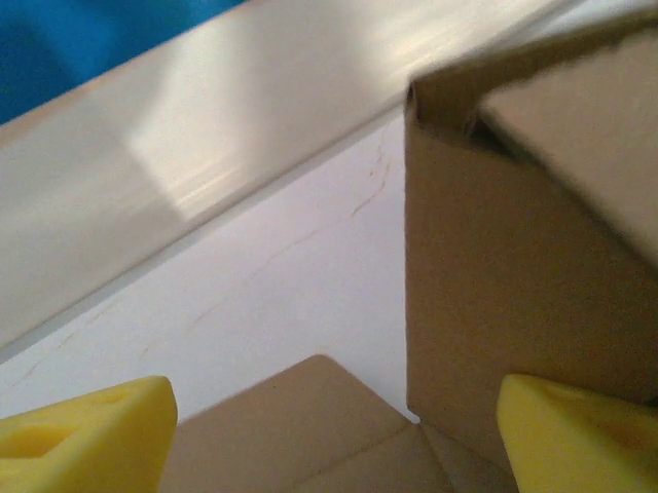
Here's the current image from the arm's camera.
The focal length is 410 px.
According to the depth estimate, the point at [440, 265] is three inches from the camera.
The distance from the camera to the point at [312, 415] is eight inches.
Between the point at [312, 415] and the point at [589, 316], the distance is seven inches.
